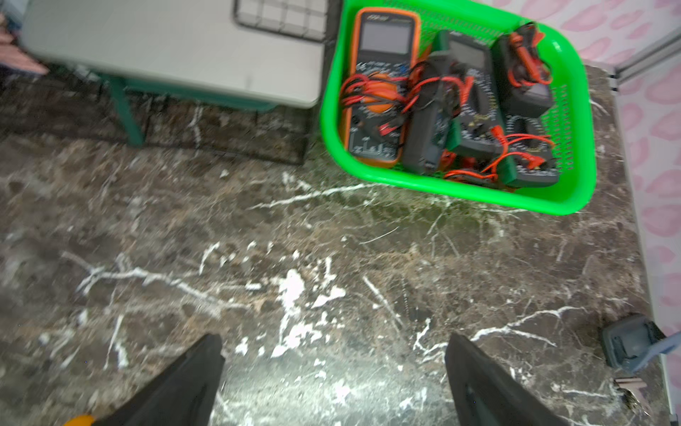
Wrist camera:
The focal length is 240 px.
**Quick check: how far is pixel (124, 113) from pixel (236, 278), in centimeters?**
21.0 cm

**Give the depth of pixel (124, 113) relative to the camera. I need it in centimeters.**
24.7 cm

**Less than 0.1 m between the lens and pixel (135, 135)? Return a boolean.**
false

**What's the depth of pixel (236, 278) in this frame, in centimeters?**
31.4 cm

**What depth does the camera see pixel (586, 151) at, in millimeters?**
323 mm

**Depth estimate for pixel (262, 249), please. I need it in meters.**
0.325 m

